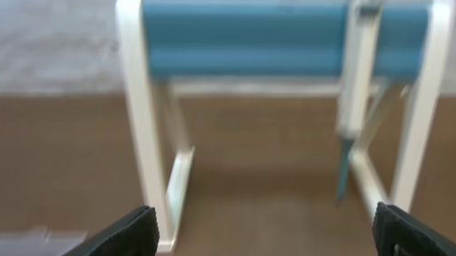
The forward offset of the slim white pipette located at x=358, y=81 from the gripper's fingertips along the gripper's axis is 17.7 cm.
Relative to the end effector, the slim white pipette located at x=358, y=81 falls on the right.
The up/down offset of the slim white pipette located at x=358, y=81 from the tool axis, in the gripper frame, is 2.2 cm down.
